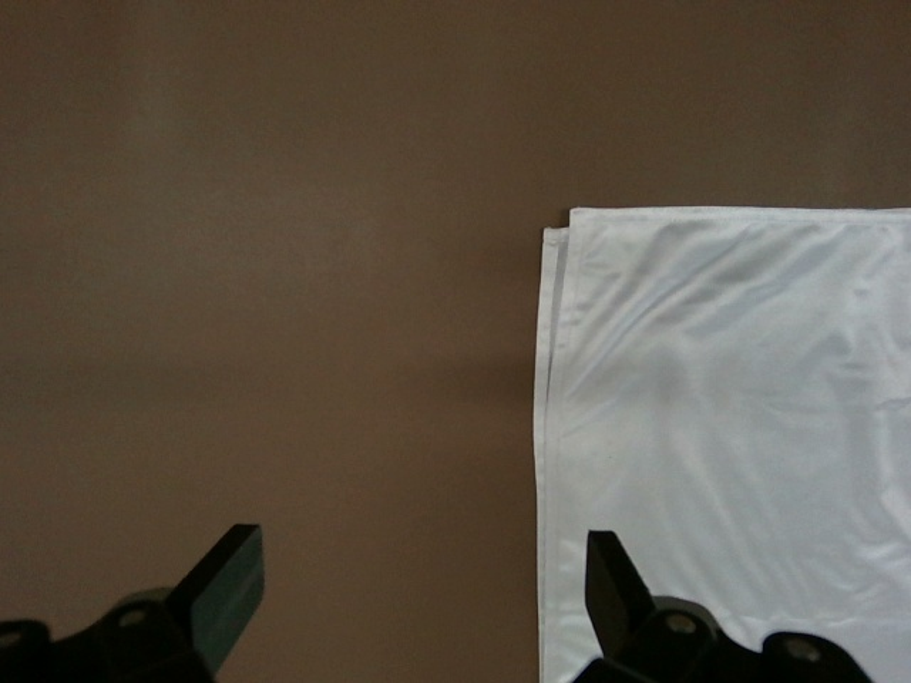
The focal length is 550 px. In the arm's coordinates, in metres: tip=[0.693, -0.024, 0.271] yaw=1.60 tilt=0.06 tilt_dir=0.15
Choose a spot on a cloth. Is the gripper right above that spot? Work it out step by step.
Cloth: at (739, 426)
Spot straight below the gripper: (444, 376)
Gap right in the picture ≈ 0.237 m
Gap up in the picture ≈ -0.046 m
Picture right, in the arm's axes = (cos(yaw), sin(yaw)) = (cos(1.60), sin(1.60)) = (-0.029, 1.000)
Picture up, in the arm's axes = (-sin(yaw), cos(yaw)) = (-1.000, -0.029)
Move = gap right × picture right + gap up × picture up = 0.237 × (-0.029, 1.000) + (-0.046) × (-1.000, -0.029) = (0.039, 0.238) m
Goal = tip + move = (0.693, -0.024) + (0.039, 0.238) = (0.732, 0.214) m
Distance to move = √(0.039² + 0.238²) = 0.241 m
Lined up (within 0.02 m)? 0.241 ≥ 0.02, so no
